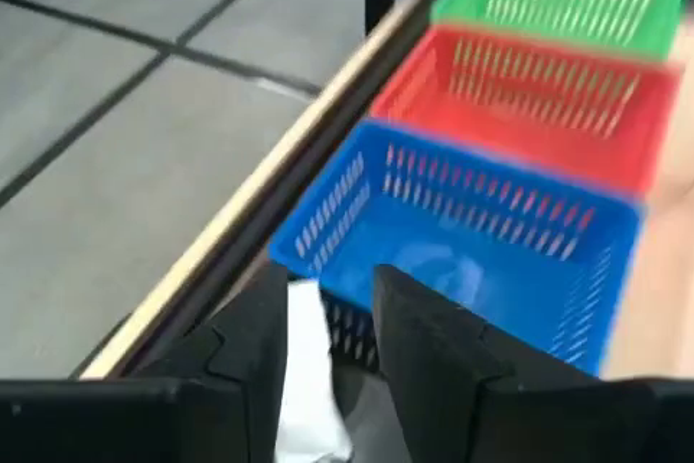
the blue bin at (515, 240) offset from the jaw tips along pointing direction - 0.16m
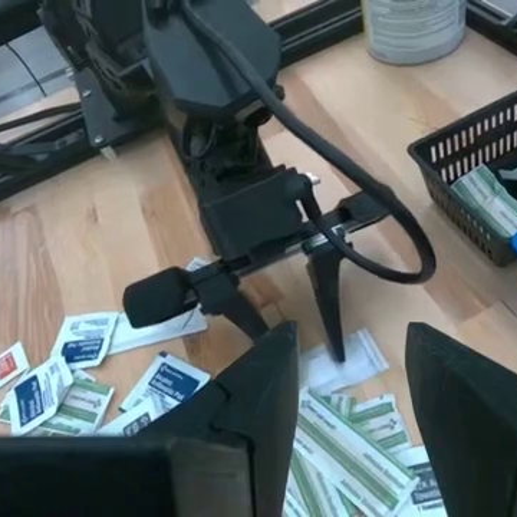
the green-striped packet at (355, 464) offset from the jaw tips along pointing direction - 0.12m
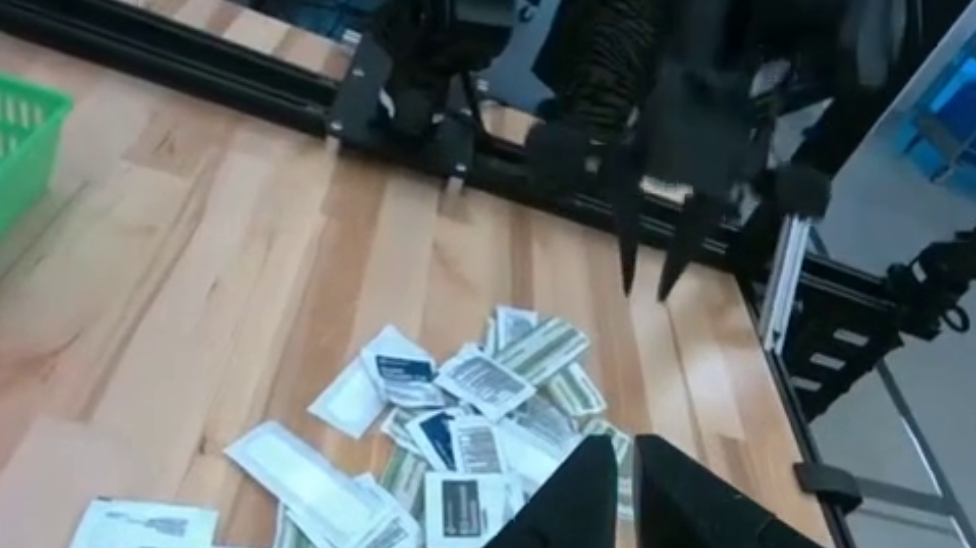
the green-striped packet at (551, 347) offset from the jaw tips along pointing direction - 0.37m
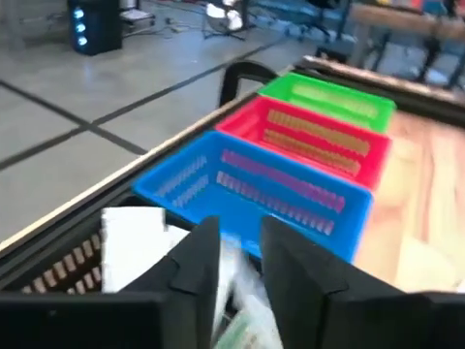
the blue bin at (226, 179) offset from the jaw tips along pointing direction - 0.20m
